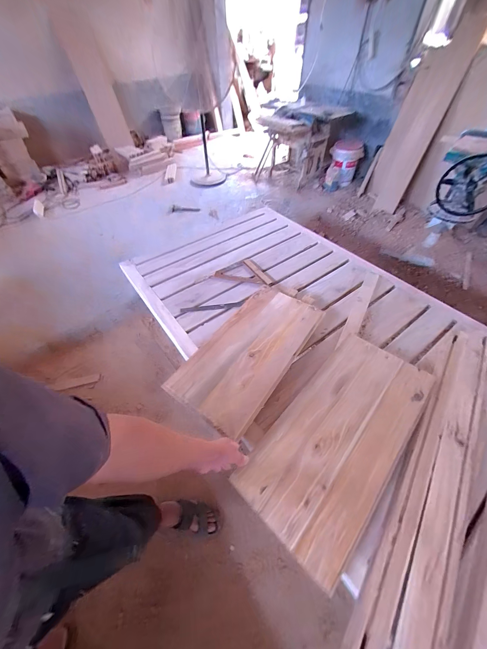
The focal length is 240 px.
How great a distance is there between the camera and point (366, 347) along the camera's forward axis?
85.8cm

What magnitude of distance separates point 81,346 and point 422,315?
199.4 cm

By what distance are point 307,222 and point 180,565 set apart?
9.197 ft

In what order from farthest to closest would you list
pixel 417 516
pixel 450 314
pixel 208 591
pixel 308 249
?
pixel 308 249
pixel 450 314
pixel 208 591
pixel 417 516

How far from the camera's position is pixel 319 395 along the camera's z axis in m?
0.784

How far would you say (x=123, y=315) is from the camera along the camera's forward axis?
5.889 feet

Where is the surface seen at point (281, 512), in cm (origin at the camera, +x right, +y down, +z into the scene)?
(9.1, 45.4, 58.2)

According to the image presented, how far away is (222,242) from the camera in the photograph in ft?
4.753

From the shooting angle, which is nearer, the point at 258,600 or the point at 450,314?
the point at 258,600

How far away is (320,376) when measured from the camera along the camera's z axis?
0.833m

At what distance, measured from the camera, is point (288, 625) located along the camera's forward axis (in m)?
0.832

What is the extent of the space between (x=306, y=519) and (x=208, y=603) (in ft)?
2.267

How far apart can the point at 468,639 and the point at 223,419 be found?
2.096ft

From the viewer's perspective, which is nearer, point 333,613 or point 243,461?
point 243,461

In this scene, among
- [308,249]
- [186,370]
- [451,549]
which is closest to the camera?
[451,549]

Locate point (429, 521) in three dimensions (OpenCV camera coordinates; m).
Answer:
(0.424, 0.451, 0.549)

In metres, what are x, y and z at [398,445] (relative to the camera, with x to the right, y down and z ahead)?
(0.431, 0.336, 0.667)

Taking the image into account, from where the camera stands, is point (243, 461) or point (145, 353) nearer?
point (243, 461)

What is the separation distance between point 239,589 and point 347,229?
2753 millimetres

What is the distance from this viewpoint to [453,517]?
1.770ft

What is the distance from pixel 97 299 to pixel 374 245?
2.474 metres

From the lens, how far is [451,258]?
1.896m

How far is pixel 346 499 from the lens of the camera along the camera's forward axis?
1.945 ft
